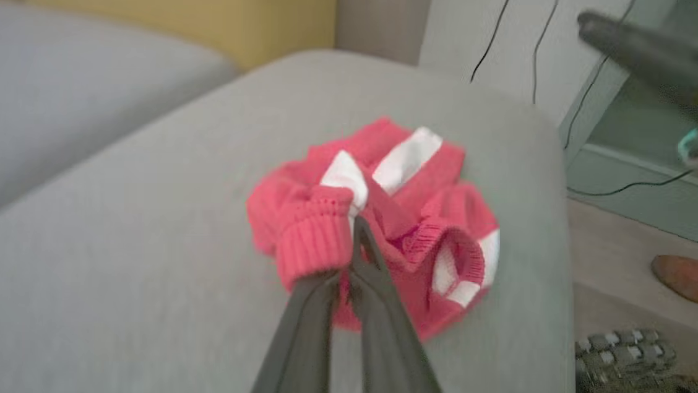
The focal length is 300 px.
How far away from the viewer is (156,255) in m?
0.21

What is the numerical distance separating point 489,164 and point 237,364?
307 mm

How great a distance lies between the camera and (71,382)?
0.498 ft

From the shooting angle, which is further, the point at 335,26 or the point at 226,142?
the point at 335,26

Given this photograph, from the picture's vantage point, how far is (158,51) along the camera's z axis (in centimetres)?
56.1

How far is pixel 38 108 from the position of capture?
403 mm

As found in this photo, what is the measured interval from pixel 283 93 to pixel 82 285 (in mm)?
303

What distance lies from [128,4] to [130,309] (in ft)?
2.86

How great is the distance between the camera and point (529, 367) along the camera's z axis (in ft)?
0.65

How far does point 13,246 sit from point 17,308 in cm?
6.5

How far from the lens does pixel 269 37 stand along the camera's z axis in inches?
26.30

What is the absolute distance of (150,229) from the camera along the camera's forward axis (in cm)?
22.4

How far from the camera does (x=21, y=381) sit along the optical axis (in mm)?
149

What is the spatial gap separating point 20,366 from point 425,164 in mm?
321

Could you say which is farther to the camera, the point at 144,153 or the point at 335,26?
the point at 335,26

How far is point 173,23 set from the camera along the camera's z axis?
2.273ft

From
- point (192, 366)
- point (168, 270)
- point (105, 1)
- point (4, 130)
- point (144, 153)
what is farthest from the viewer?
point (105, 1)

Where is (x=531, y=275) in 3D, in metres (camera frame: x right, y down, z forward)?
(0.152, 0.066, 0.250)

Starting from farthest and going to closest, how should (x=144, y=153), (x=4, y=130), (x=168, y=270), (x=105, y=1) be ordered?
1. (x=105, y=1)
2. (x=4, y=130)
3. (x=144, y=153)
4. (x=168, y=270)

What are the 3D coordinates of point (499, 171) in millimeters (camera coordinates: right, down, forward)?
(164, -27, 333)

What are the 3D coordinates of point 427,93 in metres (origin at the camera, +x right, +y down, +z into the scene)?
(0.115, -0.151, 0.448)

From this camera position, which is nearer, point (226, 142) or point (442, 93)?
point (226, 142)

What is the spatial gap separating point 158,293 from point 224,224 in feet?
0.21
